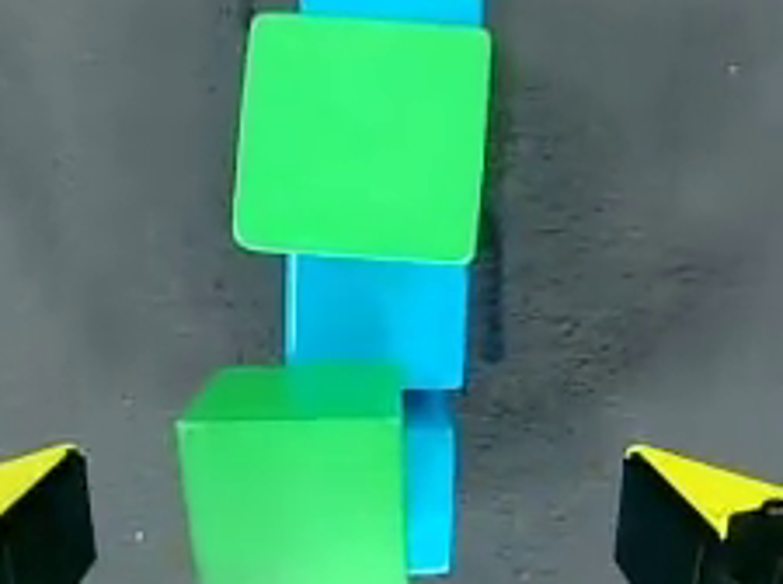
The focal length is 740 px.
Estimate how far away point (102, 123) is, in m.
0.14
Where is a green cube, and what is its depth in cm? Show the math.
Pixel: (363, 106)
Edges: (243, 130), (482, 148)
Span in the image = √((482 - 243)² + (148 - 130)²) = 240 px
Actual span ≈ 2.9 cm
Depth = focal length · actual span / span in the image = 740 · 2.9 / 240 = 8.9 cm
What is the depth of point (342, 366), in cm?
11.1
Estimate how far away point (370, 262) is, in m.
0.12
